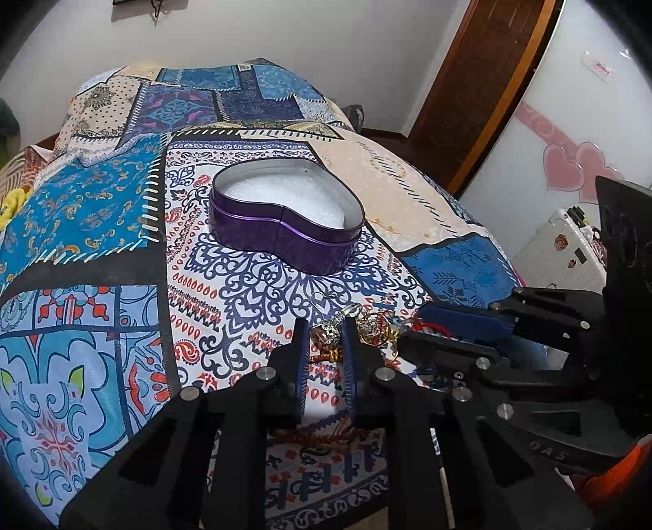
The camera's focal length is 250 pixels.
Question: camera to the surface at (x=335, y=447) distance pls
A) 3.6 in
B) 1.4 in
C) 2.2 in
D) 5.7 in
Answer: A) 3.6 in

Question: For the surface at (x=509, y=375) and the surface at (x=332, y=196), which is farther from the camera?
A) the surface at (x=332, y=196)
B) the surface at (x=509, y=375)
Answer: A) the surface at (x=332, y=196)

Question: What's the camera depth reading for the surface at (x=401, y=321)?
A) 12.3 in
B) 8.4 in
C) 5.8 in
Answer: C) 5.8 in

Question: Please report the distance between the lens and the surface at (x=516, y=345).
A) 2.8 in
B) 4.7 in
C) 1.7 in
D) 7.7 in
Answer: B) 4.7 in

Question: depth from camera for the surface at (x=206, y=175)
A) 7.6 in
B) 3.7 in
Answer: A) 7.6 in

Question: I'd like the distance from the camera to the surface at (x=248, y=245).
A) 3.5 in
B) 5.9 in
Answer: B) 5.9 in

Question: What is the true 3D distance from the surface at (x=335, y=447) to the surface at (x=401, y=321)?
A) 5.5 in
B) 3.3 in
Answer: B) 3.3 in

